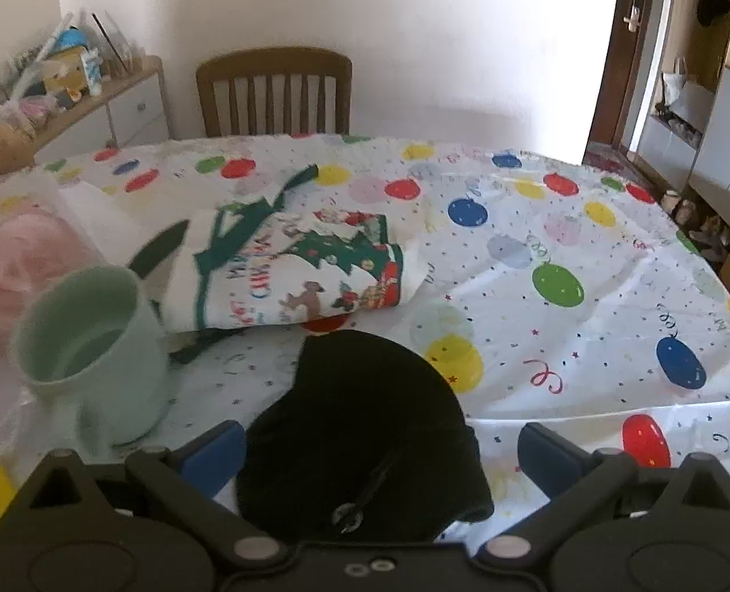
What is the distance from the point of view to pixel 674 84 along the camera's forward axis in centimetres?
190.2

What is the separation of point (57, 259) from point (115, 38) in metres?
1.122

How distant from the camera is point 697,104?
5.726 ft

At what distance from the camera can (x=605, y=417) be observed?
0.706 ft

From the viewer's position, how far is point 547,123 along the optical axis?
3.601 ft

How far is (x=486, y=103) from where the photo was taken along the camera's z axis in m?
1.080

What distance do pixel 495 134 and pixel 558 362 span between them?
1060 millimetres

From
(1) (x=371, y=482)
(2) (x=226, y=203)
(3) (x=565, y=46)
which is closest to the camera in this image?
(1) (x=371, y=482)

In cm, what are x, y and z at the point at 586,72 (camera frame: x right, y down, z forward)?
(61.2, -65.0, 97.2)

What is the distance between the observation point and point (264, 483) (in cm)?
18.0

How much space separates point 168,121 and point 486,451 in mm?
1270

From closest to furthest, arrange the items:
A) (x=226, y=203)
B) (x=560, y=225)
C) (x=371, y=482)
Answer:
(x=371, y=482)
(x=560, y=225)
(x=226, y=203)

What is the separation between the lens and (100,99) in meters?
0.767

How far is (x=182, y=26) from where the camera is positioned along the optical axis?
93.1 centimetres

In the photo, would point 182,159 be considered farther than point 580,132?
No

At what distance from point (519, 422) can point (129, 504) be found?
0.646 feet

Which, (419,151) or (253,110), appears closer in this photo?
(419,151)

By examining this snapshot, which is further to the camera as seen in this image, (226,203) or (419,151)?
(419,151)

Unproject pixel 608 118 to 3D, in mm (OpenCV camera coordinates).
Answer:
(1610, -1236, 2357)

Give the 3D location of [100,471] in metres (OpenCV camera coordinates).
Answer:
(-0.063, 0.040, 0.081)

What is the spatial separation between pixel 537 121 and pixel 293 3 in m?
0.754

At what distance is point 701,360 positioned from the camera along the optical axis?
24.5 cm

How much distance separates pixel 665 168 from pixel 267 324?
8.850 feet
